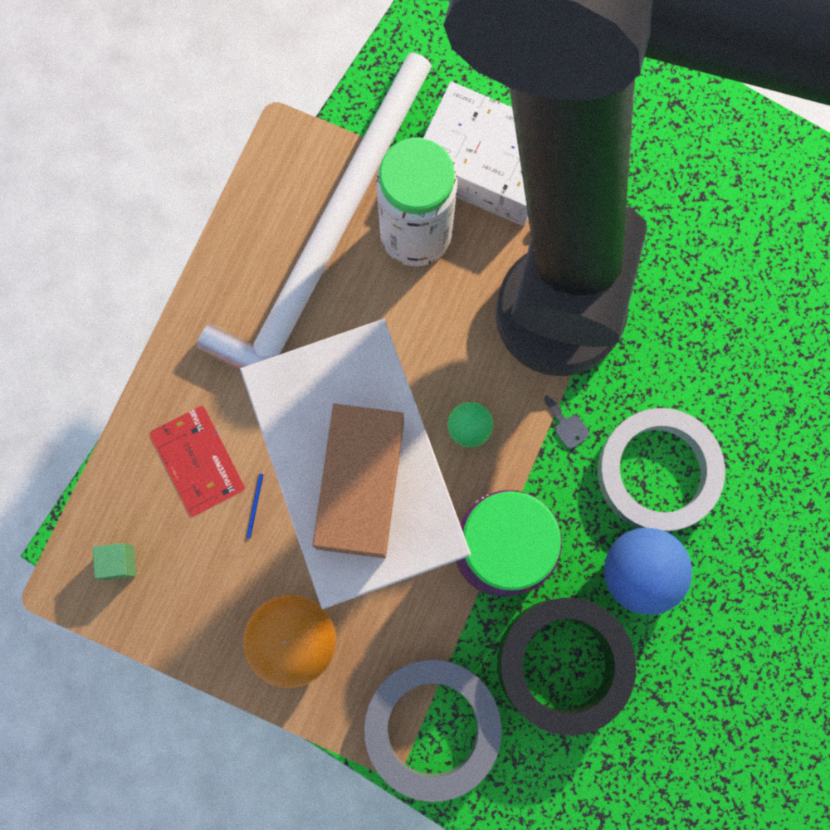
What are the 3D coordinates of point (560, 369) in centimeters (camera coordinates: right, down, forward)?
(12.7, -4.0, 100.8)

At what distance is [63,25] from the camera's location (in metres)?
1.778

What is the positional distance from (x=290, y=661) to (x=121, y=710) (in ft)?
2.524

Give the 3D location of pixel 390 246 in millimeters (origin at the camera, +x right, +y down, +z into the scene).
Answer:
(-22, -149, 1024)

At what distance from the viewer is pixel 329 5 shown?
1786 millimetres

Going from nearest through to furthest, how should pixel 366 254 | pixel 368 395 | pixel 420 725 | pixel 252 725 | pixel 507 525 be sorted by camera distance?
pixel 368 395 → pixel 507 525 → pixel 420 725 → pixel 366 254 → pixel 252 725

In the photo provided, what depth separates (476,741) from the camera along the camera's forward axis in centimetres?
97.1

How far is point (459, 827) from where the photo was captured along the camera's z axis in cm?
97.0

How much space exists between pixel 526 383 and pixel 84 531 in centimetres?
41.2

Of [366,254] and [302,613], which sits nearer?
[302,613]

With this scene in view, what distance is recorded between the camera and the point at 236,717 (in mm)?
1598

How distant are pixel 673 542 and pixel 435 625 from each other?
0.707 feet

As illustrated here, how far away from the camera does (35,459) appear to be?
5.447ft

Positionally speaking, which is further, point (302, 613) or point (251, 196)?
point (251, 196)

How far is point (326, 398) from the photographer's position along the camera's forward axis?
765 mm

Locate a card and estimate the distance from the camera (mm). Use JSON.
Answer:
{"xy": [197, 461], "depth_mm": 1022}

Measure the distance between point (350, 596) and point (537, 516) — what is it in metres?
0.219

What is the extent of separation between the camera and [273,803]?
5.179 ft
